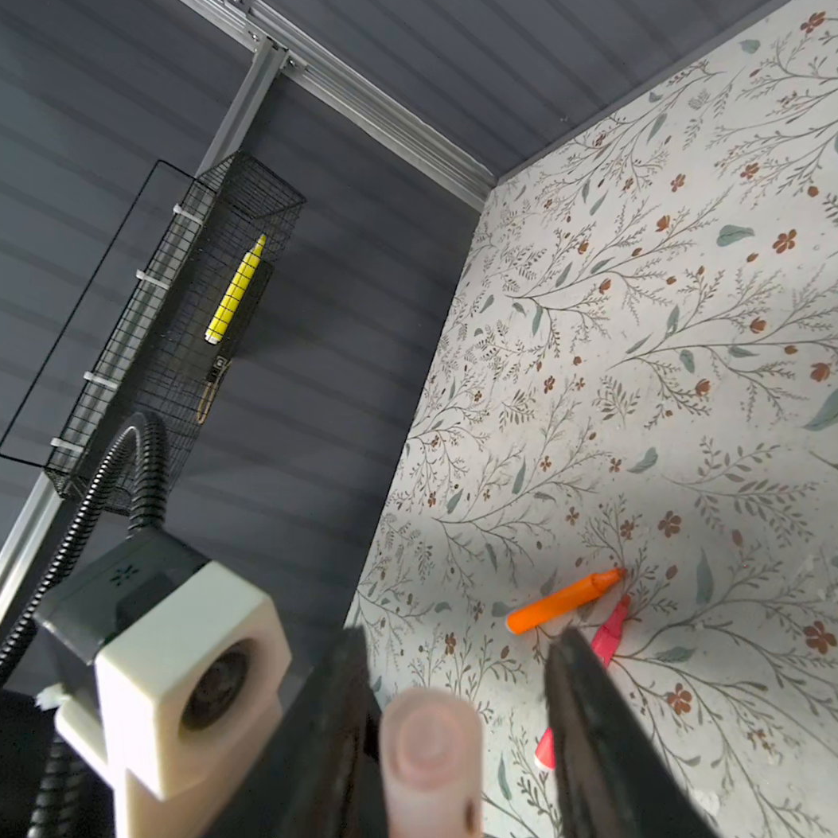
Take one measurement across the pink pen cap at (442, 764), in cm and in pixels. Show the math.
True size ~ 1.5 cm
Edges: (382, 764), (481, 764)
Size in pixels = 481 - 382 = 99 px
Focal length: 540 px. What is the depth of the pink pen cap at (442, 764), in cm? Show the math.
Distance from the camera = focal length * true size / size in pixels = 540 * 1.5 / 99 = 8.2 cm
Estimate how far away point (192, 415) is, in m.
0.666
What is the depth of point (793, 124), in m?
0.405
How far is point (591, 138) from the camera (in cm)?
65.7
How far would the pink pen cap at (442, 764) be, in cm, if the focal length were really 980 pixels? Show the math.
Distance from the camera = focal length * true size / size in pixels = 980 * 1.5 / 99 = 14.8 cm
